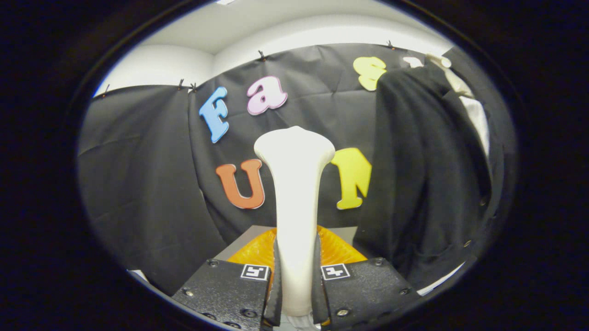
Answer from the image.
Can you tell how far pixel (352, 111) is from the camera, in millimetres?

555 millimetres

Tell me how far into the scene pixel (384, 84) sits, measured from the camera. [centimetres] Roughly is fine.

18 centimetres

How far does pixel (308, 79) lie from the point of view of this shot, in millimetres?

573 millimetres

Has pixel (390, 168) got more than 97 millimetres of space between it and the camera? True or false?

True

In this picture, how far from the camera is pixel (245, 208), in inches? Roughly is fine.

29 inches

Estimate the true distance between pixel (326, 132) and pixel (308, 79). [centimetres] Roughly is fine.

31 centimetres

